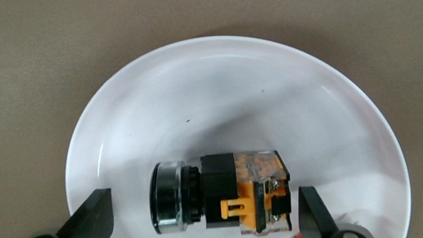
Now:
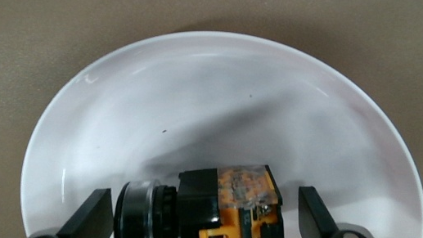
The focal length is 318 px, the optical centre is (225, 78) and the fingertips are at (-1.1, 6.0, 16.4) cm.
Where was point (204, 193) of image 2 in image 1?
[224, 171]
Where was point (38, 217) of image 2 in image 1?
[78, 193]
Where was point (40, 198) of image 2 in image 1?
[80, 178]
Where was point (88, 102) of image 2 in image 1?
[123, 96]
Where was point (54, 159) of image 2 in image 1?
[93, 144]
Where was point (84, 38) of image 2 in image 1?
[121, 41]
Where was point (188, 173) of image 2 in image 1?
[208, 157]
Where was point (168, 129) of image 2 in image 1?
[191, 119]
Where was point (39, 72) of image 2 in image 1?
[81, 69]
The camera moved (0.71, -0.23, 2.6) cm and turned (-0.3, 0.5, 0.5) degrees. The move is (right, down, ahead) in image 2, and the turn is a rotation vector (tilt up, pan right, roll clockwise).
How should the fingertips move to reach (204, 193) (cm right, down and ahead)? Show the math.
In image 1: (224, 171)
Lens distortion: small
Without the rotation = (224, 171) rotated by (0.3, -0.5, -0.5) degrees = (222, 169)
Disparity in y = 169 - 193 = -24 px
Pixels from centre = 169 - 78 = 91 px
Depth = (focal length · move down - pixels from centre · move ahead) / disparity = (318 · (-0.23) - 91 · 2.6) / (-24) = (-73.14 - 236.6) / (-24) = -309.74 / (-24) = 12.9 cm
Right of the camera = (x - centre x) · depth / focal length = (204 - 225) · 12.9 / 318 = -0.9 cm
Down from the camera = (y - centre y) · depth / focal length = (193 - 78) · 12.9 / 318 = 4.7 cm
From the fingertips = (right, down, depth) - fingertips = (-0.9, 4.7, 12.9) - (-1.1, 6.0, 16.4) = (0.2, -1.3, -3.5) cm
Between the fingers? maybe
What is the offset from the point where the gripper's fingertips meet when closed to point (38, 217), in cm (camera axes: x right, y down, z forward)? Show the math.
In image 1: (78, 193)
Lens distortion: small
Without the rotation = (78, 193) rotated by (0.3, -0.5, -0.5) degrees = (76, 193)
Disparity in x = 76 - 38 = 38 px
Pixels from centre = 76 - 225 = -149 px
Depth = (focal length · move right - pixels from centre · move ahead) / disparity = (318 · 0.71 - (-149) · 2.6) / 38 = (225.78 - (-387.4)) / 38 = 613.18 / 38 = 16.1 cm
Right of the camera = (x - centre x) · depth / focal length = (38 - 225) · 16.1 / 318 = -9.5 cm
Down from the camera = (y - centre y) · depth / focal length = (217 - 78) · 16.1 / 318 = 7.0 cm
From the fingertips = (right, down, depth) - fingertips = (-9.5, 7.0, 16.1) - (-1.1, 6.0, 16.4) = (-8.4, 1.0, -0.3) cm
Between the fingers? no
